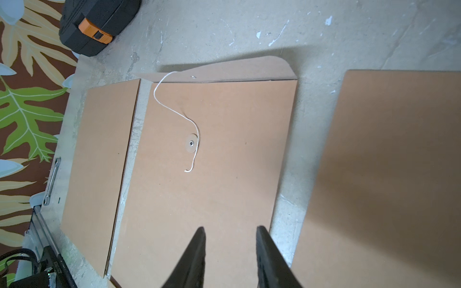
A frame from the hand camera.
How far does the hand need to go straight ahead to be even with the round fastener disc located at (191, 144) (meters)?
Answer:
About 0.138 m
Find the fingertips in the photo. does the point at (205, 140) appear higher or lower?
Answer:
Higher
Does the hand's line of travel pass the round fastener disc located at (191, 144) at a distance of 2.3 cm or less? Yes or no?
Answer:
No
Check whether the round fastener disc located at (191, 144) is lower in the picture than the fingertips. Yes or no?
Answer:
No
